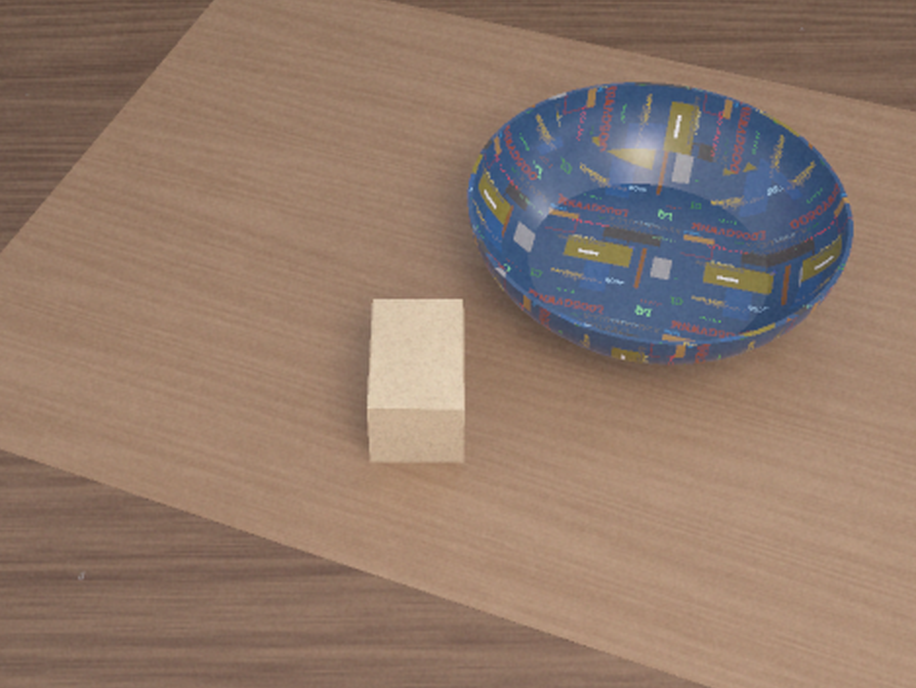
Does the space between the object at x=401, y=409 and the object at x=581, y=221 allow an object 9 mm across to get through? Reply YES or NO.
YES
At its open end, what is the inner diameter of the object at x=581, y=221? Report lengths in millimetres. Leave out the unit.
173
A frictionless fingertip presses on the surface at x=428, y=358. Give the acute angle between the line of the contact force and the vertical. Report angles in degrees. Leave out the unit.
0
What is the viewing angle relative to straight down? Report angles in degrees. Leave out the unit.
41
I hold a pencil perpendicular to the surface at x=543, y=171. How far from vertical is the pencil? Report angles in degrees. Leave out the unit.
47
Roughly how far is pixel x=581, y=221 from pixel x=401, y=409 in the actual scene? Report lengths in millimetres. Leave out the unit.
171
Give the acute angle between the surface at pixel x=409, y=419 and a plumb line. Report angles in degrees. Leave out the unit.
1
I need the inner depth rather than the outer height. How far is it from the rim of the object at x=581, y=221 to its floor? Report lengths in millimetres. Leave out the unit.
43
